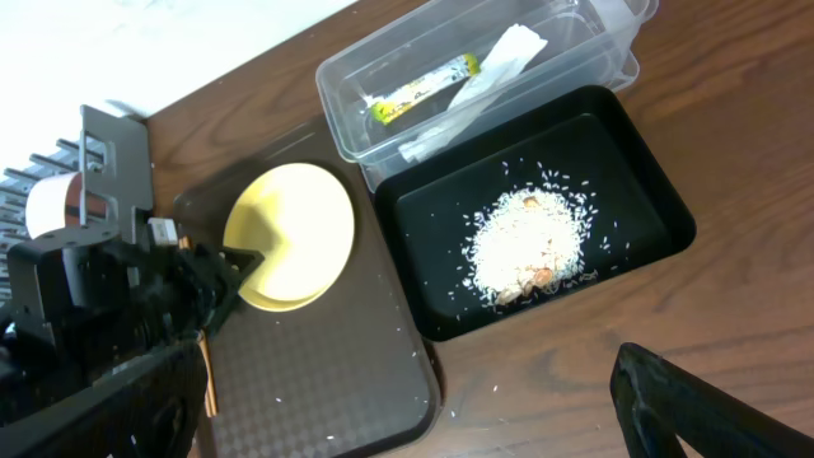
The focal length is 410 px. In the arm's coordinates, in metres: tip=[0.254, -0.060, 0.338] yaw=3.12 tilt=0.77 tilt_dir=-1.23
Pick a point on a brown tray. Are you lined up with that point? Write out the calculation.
Brown tray: pixel (328, 393)
Spot straight below the gripper: (516, 356)
Gap right in the picture ≈ -0.205 m
Gap up in the picture ≈ -0.042 m
Picture right, in the arm's axes = (cos(yaw), sin(yaw)) = (cos(3.12), sin(3.12)) = (-1.000, 0.022)
Picture up, in the arm's axes = (-sin(yaw), cos(yaw)) = (-0.022, -1.000)
Move = gap right × picture right + gap up × picture up = -0.205 × (-1.000, 0.022) + (-0.042) × (-0.022, -1.000) = (0.206, 0.037) m
Goal = tip + move = (0.254, -0.060) + (0.206, 0.037) = (0.460, -0.023) m
Distance to move = √(0.206² + 0.037²) = 0.209 m
Lined up (within 0.02 m)? 0.209 ≥ 0.02, so no
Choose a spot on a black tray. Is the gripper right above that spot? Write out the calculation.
Black tray: pixel (575, 135)
Spot straight below the gripper: (516, 356)
Gap right in the picture ≈ 0.077 m
Gap up in the picture ≈ 0.230 m
Picture right, in the arm's axes = (cos(yaw), sin(yaw)) = (cos(3.12), sin(3.12)) = (-1.000, 0.022)
Picture up, in the arm's axes = (-sin(yaw), cos(yaw)) = (-0.022, -1.000)
Move = gap right × picture right + gap up × picture up = 0.077 × (-1.000, 0.022) + 0.230 × (-0.022, -1.000) = (-0.082, -0.228) m
Goal = tip + move = (0.254, -0.060) + (-0.082, -0.228) = (0.172, -0.288) m
Distance to move = √((-0.082)² + (-0.228)²) = 0.242 m
Lined up (within 0.02 m)? 0.242 ≥ 0.02, so no
